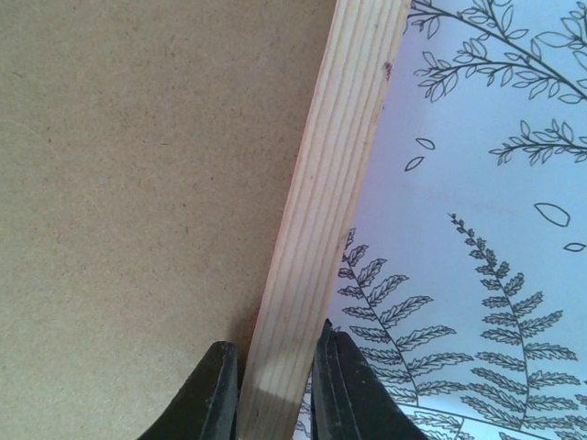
depth reading for the spot at pixel (478, 357) (centimeters) = 10.2
the spot at pixel (93, 280) z distance from camera (centimeters) = 9.9
the spot at pixel (133, 71) observed depth (centimeters) = 9.3
the spot at pixel (93, 280)–the spot at pixel (92, 156) distance (centimeters) = 3.2
the spot at pixel (564, 316) depth (from camera) (centimeters) = 9.9
the spot at pixel (144, 398) z-depth (centimeters) = 10.1
